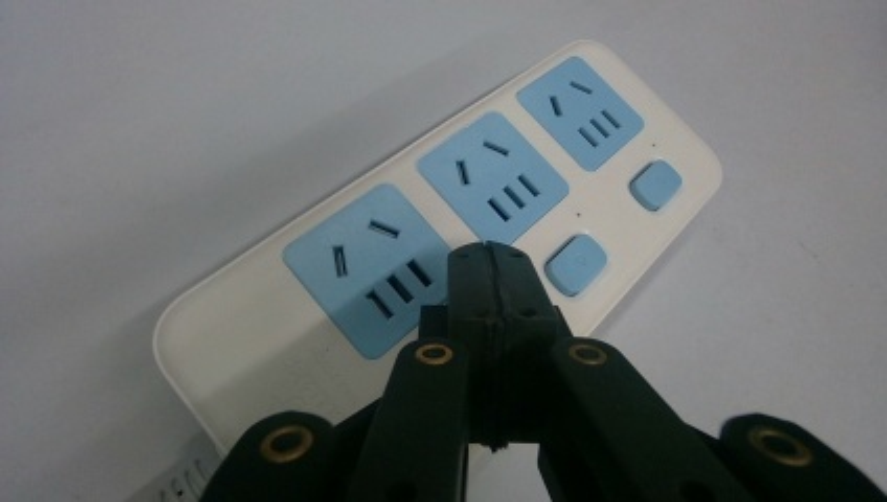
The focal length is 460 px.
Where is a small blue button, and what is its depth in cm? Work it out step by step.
Pixel: (578, 262)
Edge pixels: (560, 248), (591, 279)
Apparent size = sqrt((591 - 560)^2 + (279 - 248)^2) = 44 px
Real size ≈ 1.2 cm
Depth = focal length * real size / apparent size = 460 * 1.2 / 44 = 12.5 cm
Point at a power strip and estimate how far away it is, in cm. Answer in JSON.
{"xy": [567, 172], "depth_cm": 13.7}
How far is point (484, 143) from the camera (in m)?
0.134
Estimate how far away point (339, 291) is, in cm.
10.9
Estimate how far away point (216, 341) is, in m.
0.100
